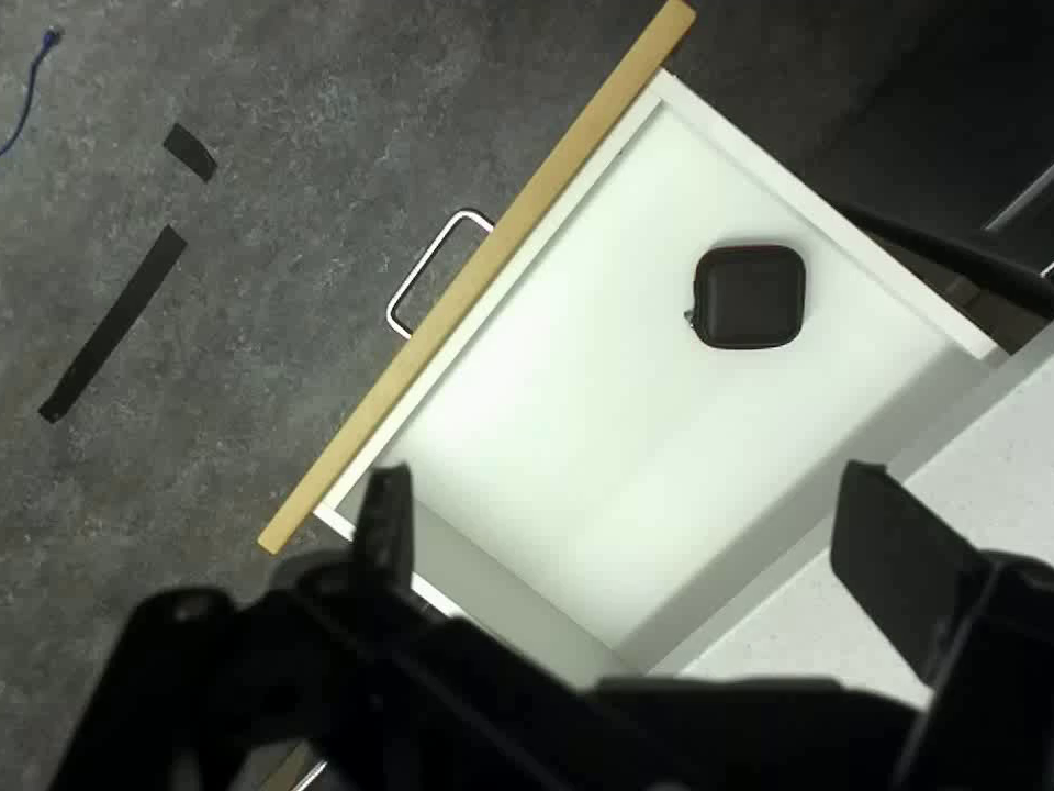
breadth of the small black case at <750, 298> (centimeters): 7.4
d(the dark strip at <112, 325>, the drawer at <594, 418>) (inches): 45.5
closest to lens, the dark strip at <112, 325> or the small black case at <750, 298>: small black case
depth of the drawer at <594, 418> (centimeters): 63.3
